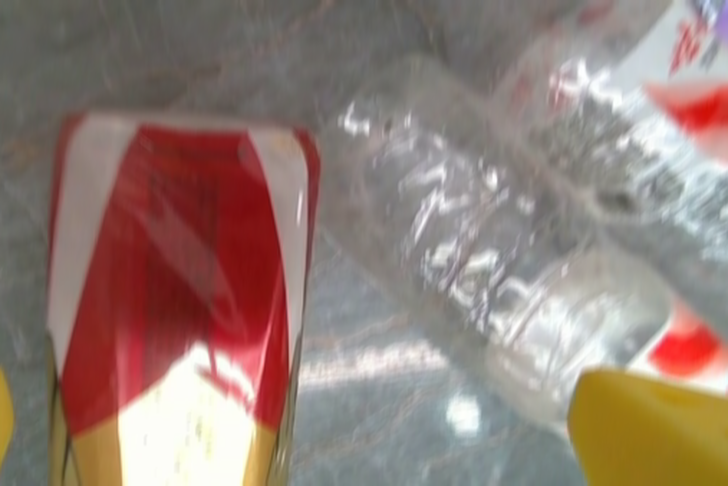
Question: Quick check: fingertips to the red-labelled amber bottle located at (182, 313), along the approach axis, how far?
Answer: Approx. 3.3 centimetres.

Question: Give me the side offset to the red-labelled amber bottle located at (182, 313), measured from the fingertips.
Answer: Left 2.4 centimetres.

